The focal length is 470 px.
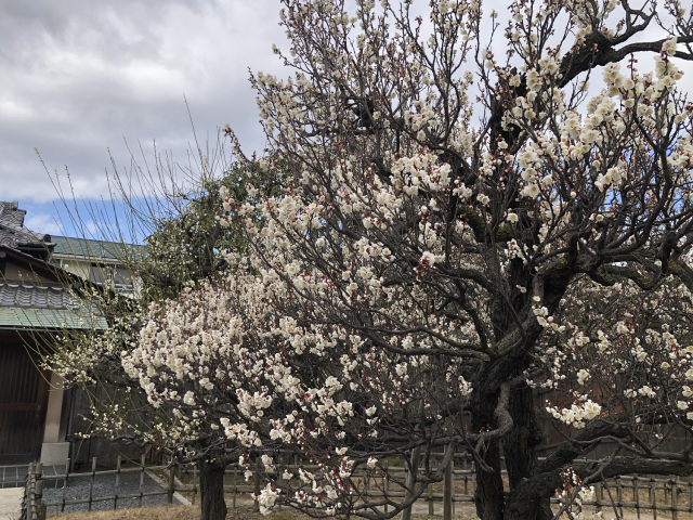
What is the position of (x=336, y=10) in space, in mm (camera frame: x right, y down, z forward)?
(-130, -3150, 5992)

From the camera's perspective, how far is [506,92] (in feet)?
14.7

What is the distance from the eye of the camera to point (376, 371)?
16.0 feet

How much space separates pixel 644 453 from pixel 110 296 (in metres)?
9.23

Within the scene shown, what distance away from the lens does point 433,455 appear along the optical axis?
10508 millimetres

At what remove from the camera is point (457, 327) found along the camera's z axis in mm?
7059

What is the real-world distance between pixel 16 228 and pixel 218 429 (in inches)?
508

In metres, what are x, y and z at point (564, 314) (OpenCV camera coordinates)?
(3.05, 0.76, 6.64)

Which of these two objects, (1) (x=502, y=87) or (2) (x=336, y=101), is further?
(2) (x=336, y=101)

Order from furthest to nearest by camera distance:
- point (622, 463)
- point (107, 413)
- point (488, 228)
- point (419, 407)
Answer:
point (107, 413), point (419, 407), point (622, 463), point (488, 228)

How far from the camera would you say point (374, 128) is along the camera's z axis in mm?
5055

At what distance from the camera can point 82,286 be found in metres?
9.70

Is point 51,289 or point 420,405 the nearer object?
point 420,405

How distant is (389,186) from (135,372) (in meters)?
3.91

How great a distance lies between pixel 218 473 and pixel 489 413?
4702mm

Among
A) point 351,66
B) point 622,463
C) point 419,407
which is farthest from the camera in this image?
point 351,66

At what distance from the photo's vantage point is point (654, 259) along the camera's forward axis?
332cm

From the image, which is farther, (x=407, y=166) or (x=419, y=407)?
(x=419, y=407)

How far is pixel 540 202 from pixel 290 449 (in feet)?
10.5

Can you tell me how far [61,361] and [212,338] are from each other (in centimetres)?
473

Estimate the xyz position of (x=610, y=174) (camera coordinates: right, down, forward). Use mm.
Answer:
(1426, -460, 2568)

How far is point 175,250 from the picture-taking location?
1012 centimetres

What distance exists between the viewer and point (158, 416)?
842cm
